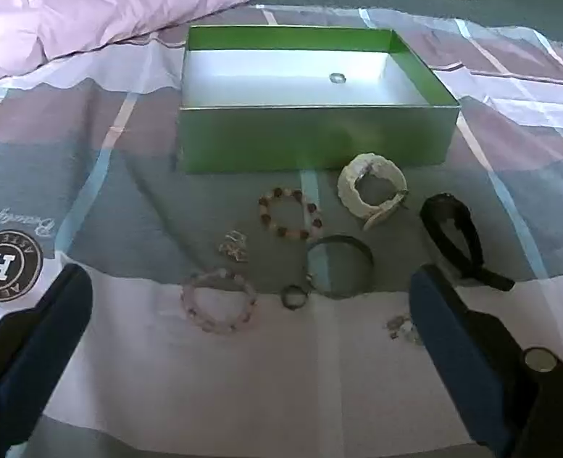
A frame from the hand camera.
The camera's distance to the point at (x=492, y=368) comes out to 7.8 centimeters.
From where the picture was taken, the point at (x=147, y=361) is about 28.0 centimeters away.
Looking through the camera, the point at (x=438, y=6) is about 87.1 centimeters away.
